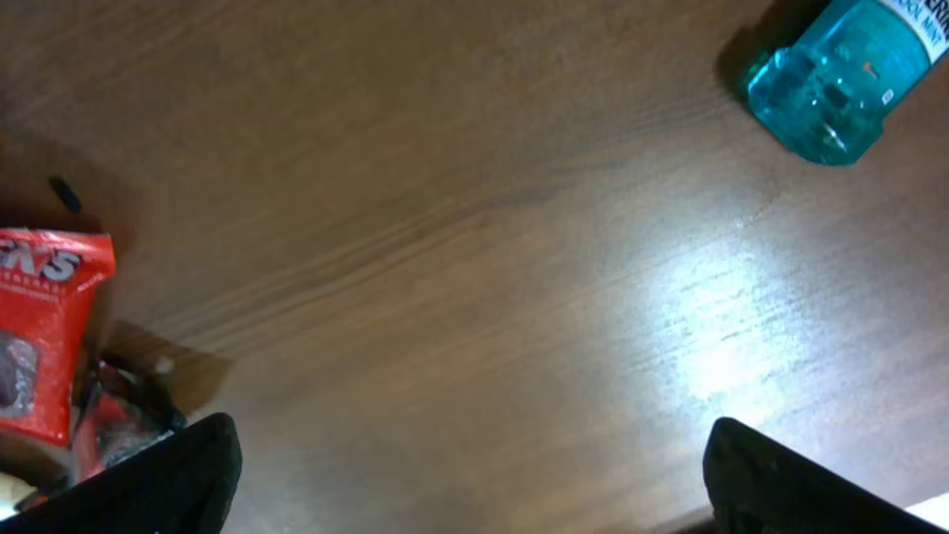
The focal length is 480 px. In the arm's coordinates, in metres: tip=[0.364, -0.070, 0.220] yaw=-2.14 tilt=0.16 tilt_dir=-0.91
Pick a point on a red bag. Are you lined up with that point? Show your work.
Red bag: pixel (57, 264)
Spot straight below the gripper: (453, 223)
Gap right in the picture ≈ -0.240 m
Gap up in the picture ≈ -0.020 m
Picture right, in the arm's axes = (cos(yaw), sin(yaw)) = (cos(-2.14), sin(-2.14)) = (-0.539, -0.842)
Picture up, in the arm's axes = (-sin(yaw), cos(yaw)) = (0.842, -0.539)
Move = gap right * picture right + gap up * picture up = -0.240 * (-0.539, -0.842) + (-0.020) * (0.842, -0.539) = (0.113, 0.213) m
Goal = tip + move = (0.364, -0.070) + (0.113, 0.213) = (0.477, 0.143) m
Length of the move = sqrt(0.113^2 + 0.213^2) = 0.241 m
Lined up (within 0.02 m)? 0.241 >= 0.02, so no
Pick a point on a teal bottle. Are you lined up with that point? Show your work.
Teal bottle: pixel (832, 83)
Spot straight below the gripper: (453, 223)
Gap right in the picture ≈ 0.215 m
Gap up in the picture ≈ 0.087 m
Picture right, in the arm's axes = (cos(yaw), sin(yaw)) = (cos(-2.14), sin(-2.14)) = (-0.539, -0.842)
Picture up, in the arm's axes = (-sin(yaw), cos(yaw)) = (0.842, -0.539)
Move = gap right * picture right + gap up * picture up = 0.215 * (-0.539, -0.842) + 0.087 * (0.842, -0.539) = (-0.043, -0.228) m
Goal = tip + move = (0.364, -0.070) + (-0.043, -0.228) = (0.321, -0.298) m
Length of the move = sqrt((-0.043)^2 + (-0.228)^2) = 0.232 m
Lined up (within 0.02 m)? 0.232 >= 0.02, so no
